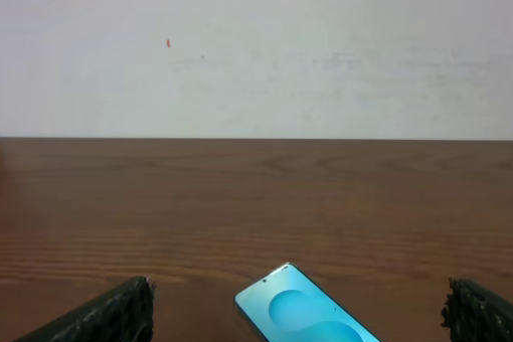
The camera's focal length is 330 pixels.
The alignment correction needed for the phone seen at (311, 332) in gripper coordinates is 10 millimetres right and 151 millimetres down.
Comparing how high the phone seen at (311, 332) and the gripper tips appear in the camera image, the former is lower.
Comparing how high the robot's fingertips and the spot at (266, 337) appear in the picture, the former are higher.
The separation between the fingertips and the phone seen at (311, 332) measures 188 millimetres.
